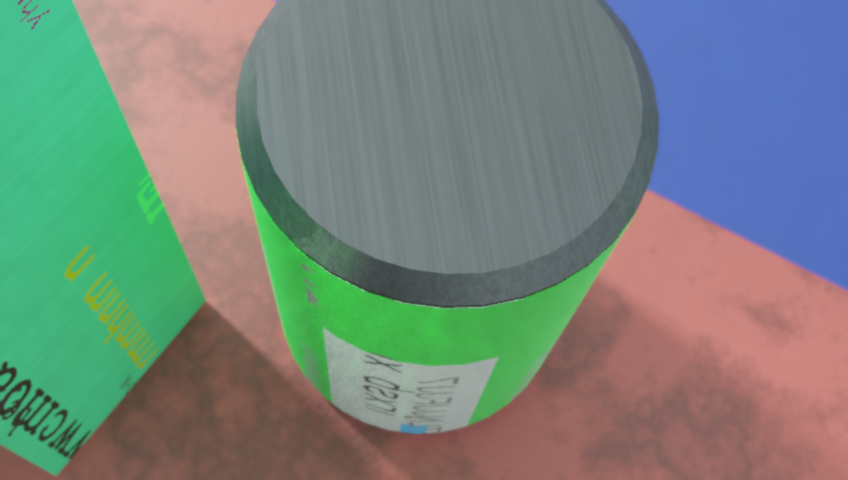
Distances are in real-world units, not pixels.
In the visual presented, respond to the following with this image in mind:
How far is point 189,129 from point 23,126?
137mm

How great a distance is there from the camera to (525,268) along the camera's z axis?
0.525ft

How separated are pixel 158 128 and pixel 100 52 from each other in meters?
0.032

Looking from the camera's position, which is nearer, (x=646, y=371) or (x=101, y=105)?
(x=101, y=105)

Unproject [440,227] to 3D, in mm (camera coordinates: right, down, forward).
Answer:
(3, -2, 161)

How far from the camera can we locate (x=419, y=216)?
162 mm

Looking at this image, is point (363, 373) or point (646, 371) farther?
point (646, 371)

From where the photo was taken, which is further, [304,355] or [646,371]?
[646,371]

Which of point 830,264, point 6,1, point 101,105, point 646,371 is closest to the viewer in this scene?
point 6,1

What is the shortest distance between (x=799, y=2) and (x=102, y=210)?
1267mm

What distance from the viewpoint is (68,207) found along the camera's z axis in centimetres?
17.8

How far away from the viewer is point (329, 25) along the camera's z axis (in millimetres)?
175

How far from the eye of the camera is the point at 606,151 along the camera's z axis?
0.168 meters

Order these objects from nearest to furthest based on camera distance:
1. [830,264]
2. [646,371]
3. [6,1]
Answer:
[6,1] < [646,371] < [830,264]

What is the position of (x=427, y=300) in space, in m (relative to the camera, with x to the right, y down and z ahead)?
(0.001, 0.010, 0.160)

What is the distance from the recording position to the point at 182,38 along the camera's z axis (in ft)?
0.984

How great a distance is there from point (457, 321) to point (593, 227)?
0.090 feet

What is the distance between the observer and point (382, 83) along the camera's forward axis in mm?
171

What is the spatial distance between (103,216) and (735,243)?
0.176 meters

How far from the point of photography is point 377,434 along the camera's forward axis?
0.258 metres

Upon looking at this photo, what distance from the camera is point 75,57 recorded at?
15.4cm

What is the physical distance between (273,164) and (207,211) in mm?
121

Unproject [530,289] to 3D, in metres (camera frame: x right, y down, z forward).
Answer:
(0.017, 0.008, 0.162)
